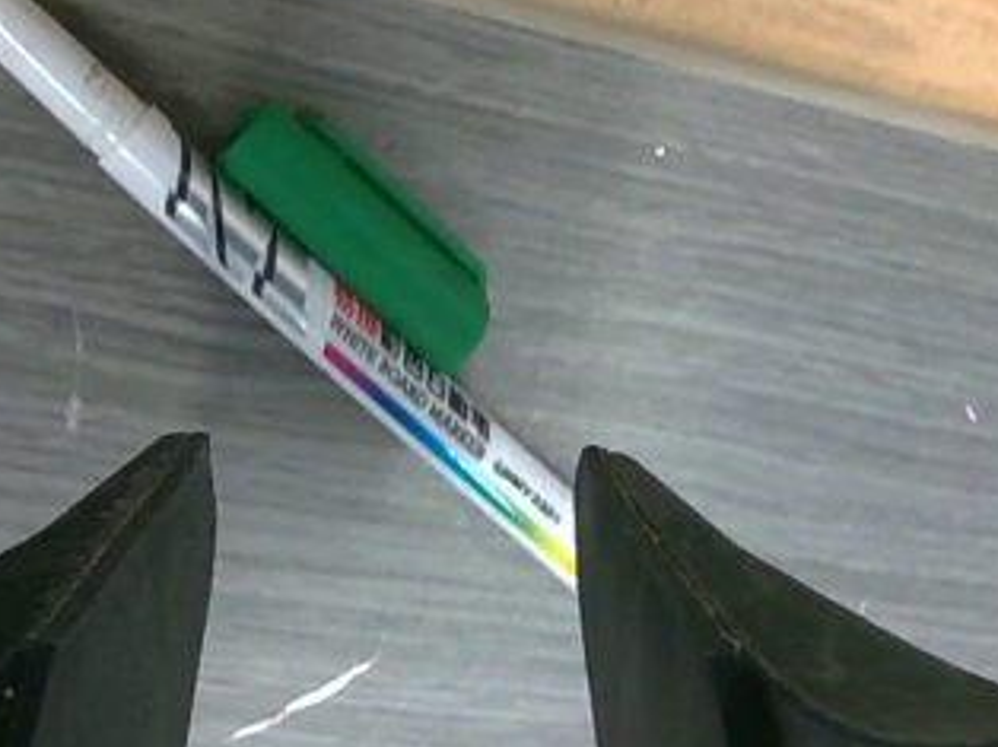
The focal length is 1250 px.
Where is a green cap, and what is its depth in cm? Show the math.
Pixel: (297, 163)
Endpoints: (250, 121), (483, 336)
Span in pixels = √((483 - 250)² + (336 - 121)²) = 317 px
True span ≈ 4.1 cm
Distance = focal length × true span / span in pixels = 1250 × 4.1 / 317 = 16.2 cm
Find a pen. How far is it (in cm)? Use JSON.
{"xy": [170, 179], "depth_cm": 15.3}
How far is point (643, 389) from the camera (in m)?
0.183
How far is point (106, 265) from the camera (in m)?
0.163
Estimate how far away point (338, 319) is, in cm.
16.2
